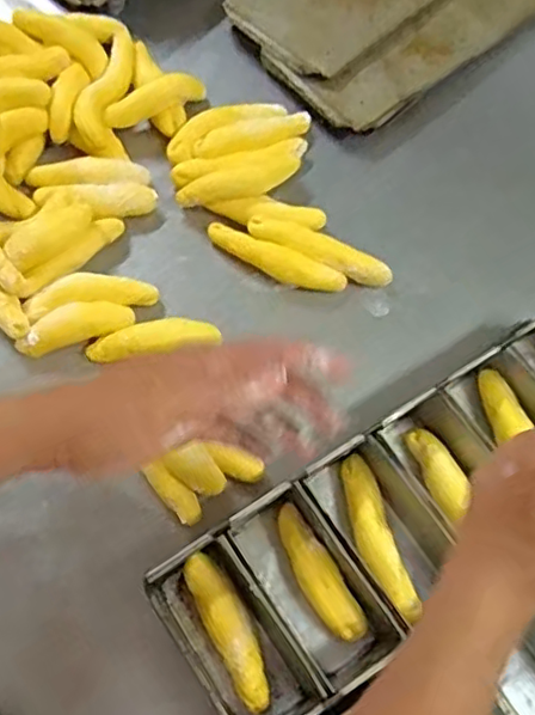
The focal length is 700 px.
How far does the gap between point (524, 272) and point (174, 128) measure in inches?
16.34

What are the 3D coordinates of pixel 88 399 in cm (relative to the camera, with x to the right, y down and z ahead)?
(-9.0, 2.1, 34.2)

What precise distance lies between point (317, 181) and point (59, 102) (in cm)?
29.1

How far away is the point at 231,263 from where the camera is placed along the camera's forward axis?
735 millimetres

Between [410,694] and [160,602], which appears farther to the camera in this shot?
[160,602]

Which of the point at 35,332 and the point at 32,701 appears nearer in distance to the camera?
the point at 32,701

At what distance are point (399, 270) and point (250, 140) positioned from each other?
0.701 ft

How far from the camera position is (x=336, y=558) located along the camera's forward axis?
2.006 ft

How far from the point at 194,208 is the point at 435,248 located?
0.272 m

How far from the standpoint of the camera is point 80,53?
0.767 metres

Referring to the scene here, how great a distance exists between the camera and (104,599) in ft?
1.969

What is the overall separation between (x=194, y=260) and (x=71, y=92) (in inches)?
8.82

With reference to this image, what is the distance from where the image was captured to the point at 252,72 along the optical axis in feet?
2.691

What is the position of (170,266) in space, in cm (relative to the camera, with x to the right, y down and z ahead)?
(-10.4, -9.6, 73.1)

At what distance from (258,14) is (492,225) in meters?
0.365

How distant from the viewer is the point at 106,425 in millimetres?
335

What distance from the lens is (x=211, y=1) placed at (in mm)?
835

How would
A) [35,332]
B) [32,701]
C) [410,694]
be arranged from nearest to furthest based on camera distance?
[410,694], [32,701], [35,332]

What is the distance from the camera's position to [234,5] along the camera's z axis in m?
0.830

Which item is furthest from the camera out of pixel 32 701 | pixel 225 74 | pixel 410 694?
pixel 225 74

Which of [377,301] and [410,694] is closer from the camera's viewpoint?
[410,694]

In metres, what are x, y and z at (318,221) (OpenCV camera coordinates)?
(0.052, -0.142, 0.741)

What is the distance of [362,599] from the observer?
0.600m
